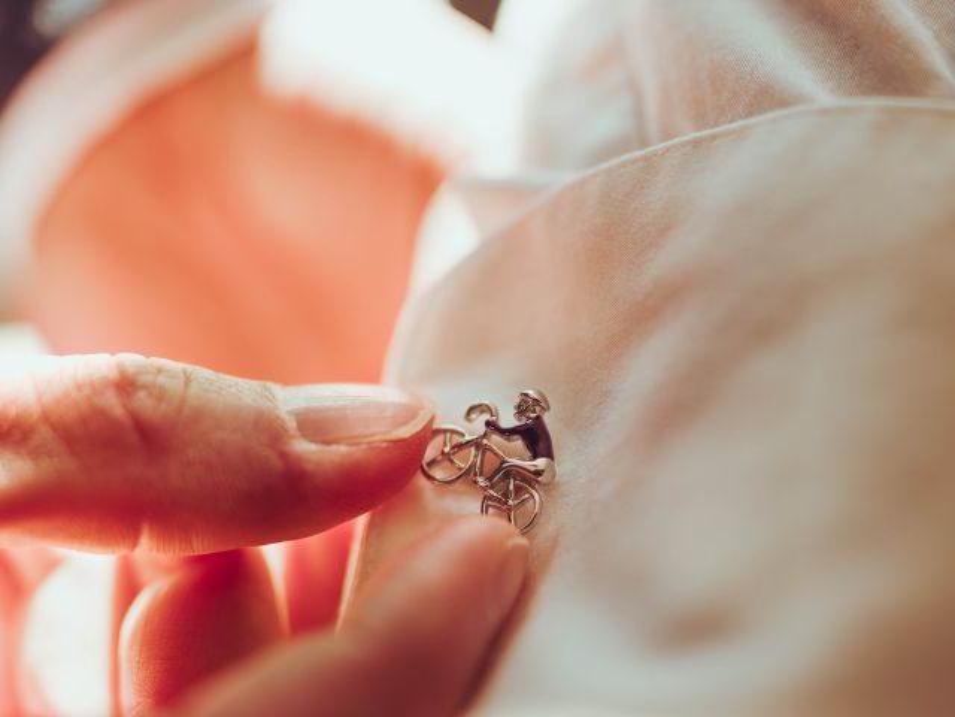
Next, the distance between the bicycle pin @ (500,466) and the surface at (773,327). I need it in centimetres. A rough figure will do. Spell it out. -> Three centimetres.
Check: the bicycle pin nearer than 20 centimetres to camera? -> Yes.
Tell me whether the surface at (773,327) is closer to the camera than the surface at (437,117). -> Yes.
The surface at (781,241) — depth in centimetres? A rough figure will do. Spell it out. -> Eleven centimetres.
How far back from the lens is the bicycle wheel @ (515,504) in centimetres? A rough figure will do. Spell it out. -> Twelve centimetres.
